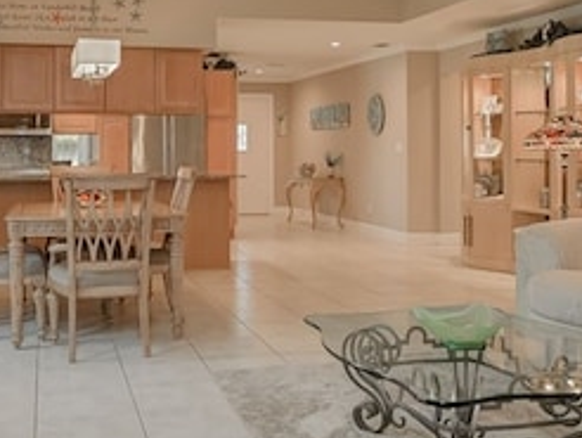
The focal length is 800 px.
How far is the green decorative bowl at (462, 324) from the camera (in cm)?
297.7
